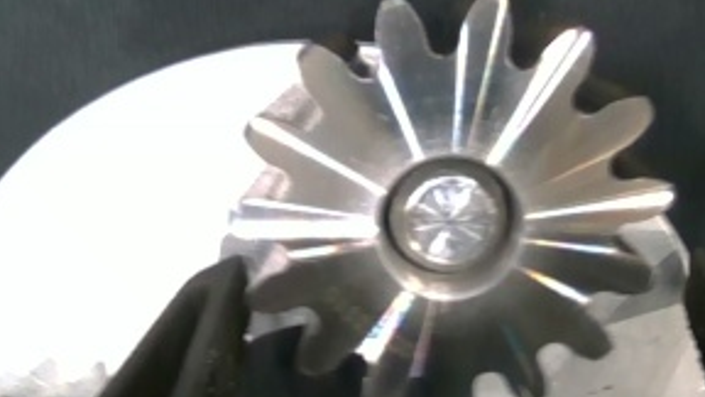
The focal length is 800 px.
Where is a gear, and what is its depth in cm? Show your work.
Location: (444, 207)
Opposite edges: (275, 174), (618, 230)
Size in pixels = √((618 − 275)² + (230 − 174)²) = 348 px
True size ≈ 4.7 cm
Depth = focal length × true size / size in pixels = 800 × 4.7 / 348 = 10.8 cm
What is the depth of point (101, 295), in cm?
12.6
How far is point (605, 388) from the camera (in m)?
0.134
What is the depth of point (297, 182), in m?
0.105
